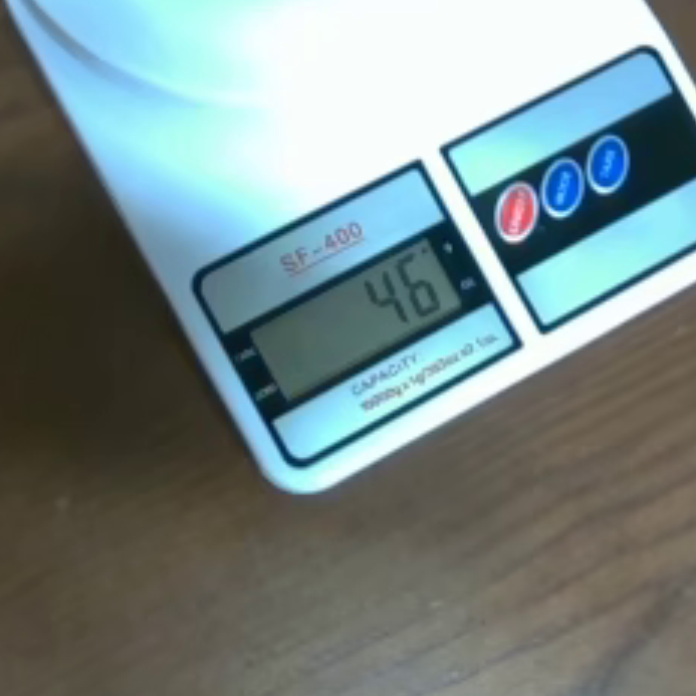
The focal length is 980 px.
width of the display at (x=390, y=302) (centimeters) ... 2.0
